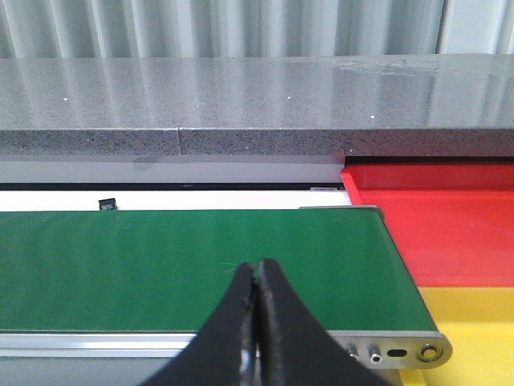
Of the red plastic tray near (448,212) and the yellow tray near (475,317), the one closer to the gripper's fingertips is the yellow tray.
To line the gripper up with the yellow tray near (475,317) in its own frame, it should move 18.0 cm right and 14.9 cm down.
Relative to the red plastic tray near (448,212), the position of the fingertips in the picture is lower.
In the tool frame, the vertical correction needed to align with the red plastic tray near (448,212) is 13.4 cm down.
